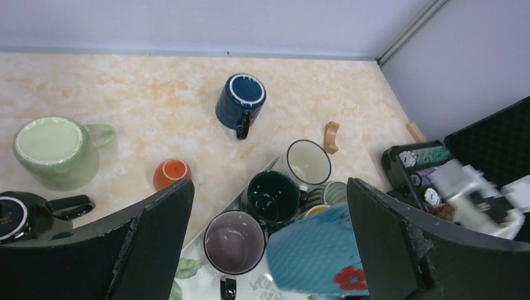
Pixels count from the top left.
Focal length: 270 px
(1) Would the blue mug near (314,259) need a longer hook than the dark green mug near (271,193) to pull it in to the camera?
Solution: no
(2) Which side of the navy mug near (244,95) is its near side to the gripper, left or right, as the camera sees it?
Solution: right
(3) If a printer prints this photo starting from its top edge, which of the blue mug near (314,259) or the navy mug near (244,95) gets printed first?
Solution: the navy mug
